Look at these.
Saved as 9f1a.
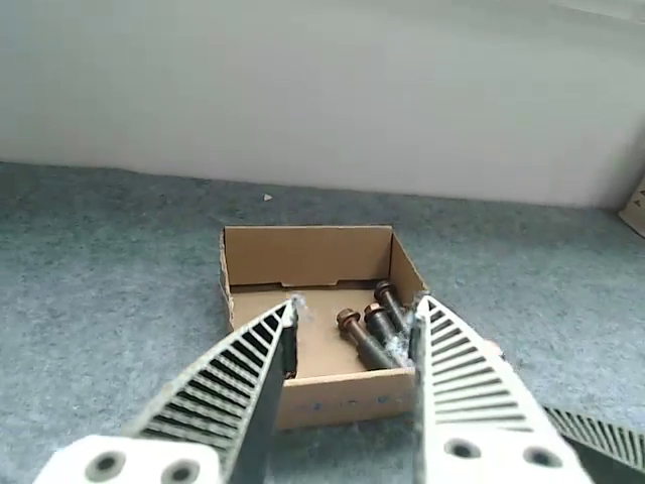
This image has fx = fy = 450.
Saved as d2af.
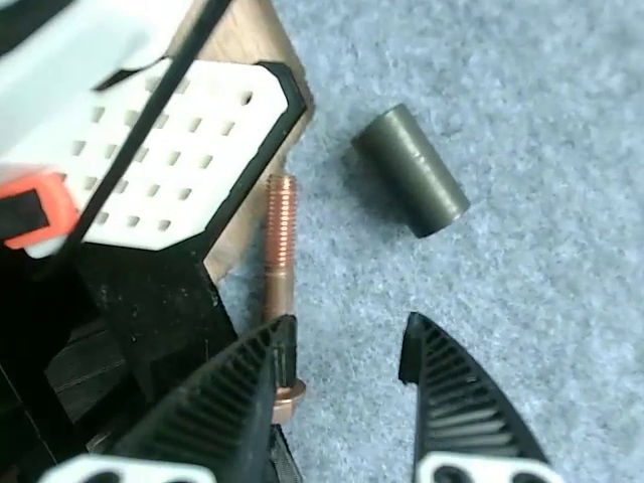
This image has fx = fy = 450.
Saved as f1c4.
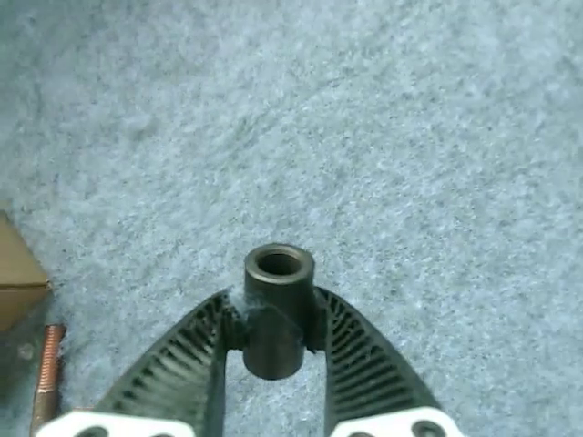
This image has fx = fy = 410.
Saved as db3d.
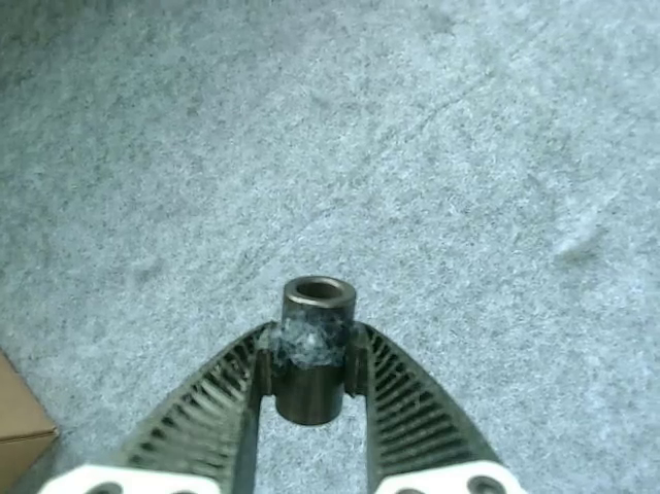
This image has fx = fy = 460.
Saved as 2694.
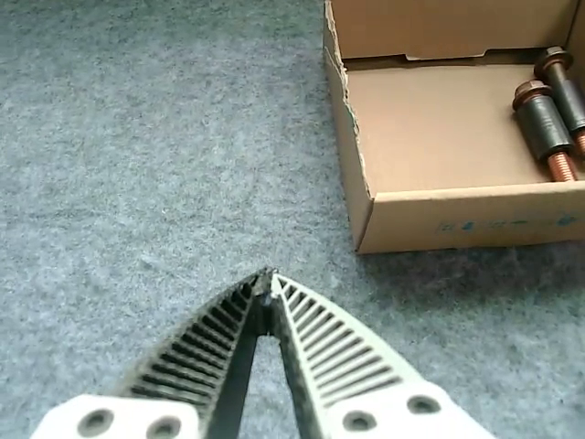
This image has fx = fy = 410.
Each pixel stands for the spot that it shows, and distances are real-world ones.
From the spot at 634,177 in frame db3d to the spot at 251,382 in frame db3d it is 191 mm.
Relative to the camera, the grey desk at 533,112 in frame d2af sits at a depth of 128 mm.
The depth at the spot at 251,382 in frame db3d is 101 mm.
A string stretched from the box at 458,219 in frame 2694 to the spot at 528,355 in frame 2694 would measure 67 mm.
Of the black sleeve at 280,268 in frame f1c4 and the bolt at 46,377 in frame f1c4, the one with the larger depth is the bolt.
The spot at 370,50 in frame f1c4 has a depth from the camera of 189 mm.
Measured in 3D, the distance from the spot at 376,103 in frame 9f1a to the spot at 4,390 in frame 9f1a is 414 mm.
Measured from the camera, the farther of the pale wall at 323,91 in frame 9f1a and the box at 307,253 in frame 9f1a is the pale wall.
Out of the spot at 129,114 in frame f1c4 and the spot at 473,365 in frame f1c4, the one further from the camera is the spot at 129,114 in frame f1c4.
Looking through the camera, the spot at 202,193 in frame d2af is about 129 mm away.
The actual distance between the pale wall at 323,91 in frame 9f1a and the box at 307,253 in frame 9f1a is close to 195 mm.
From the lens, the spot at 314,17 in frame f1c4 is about 196 mm away.
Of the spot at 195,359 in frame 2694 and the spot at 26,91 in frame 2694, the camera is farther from the spot at 26,91 in frame 2694.
